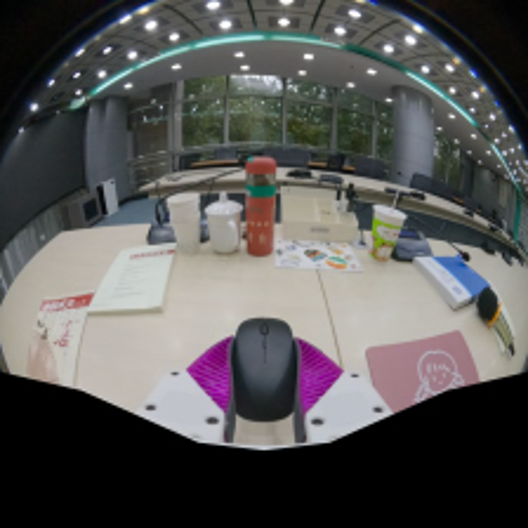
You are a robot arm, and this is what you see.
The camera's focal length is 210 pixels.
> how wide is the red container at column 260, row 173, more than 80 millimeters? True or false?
false
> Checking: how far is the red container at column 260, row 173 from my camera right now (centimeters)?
39.8 centimeters or so.
